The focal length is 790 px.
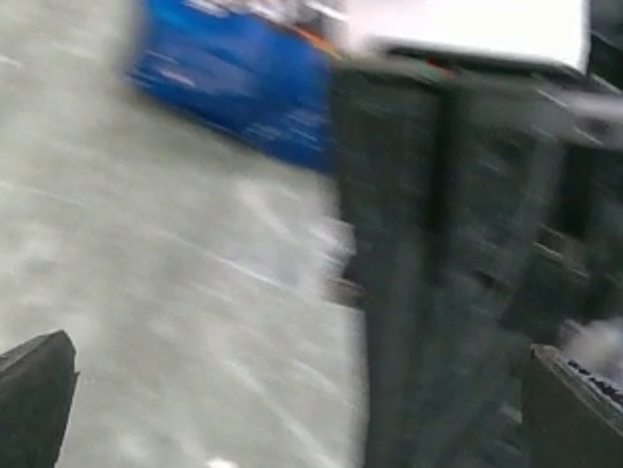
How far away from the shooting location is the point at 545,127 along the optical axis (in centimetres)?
17.3

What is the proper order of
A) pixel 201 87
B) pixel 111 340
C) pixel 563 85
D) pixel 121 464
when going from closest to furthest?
pixel 563 85 < pixel 121 464 < pixel 111 340 < pixel 201 87

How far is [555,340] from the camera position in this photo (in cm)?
22.4

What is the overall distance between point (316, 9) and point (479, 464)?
1.013ft

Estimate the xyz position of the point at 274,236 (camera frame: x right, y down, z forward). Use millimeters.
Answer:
(-23, 2, 492)

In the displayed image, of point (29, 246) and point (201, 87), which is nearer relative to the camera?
point (29, 246)

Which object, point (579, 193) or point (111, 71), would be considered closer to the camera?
point (579, 193)

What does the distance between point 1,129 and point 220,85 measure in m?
0.127

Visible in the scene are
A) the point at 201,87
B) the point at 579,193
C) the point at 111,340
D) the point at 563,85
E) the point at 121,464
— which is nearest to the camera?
the point at 563,85

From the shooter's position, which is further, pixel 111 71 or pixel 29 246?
pixel 111 71

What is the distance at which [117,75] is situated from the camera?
19.50 inches

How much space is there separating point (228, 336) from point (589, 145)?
11.13 inches

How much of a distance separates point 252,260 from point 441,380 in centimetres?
29.5

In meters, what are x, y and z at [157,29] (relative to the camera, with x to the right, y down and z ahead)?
(-0.092, -0.123, 0.479)

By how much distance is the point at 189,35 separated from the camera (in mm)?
487

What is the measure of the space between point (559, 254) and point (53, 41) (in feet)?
1.227

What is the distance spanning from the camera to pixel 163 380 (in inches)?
16.30

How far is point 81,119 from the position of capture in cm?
46.7

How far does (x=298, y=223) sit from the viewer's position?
1.659 ft

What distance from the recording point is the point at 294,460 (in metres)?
0.427

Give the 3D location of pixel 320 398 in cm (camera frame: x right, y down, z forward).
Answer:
(0.5, 9.6, 45.3)

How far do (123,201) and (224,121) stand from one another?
0.081 m

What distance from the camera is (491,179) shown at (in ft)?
0.594
